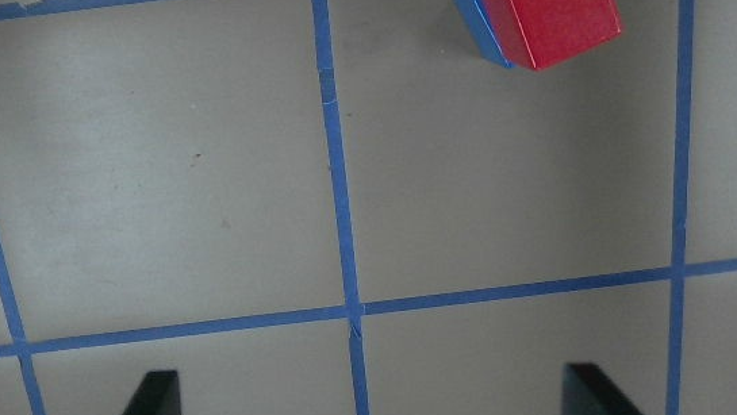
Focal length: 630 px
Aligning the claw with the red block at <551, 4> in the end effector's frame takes 10.1 centimeters to the right and 11.4 centimeters up.
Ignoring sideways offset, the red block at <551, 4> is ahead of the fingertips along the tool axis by 16.4 centimeters.
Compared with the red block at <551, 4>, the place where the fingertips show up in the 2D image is lower.
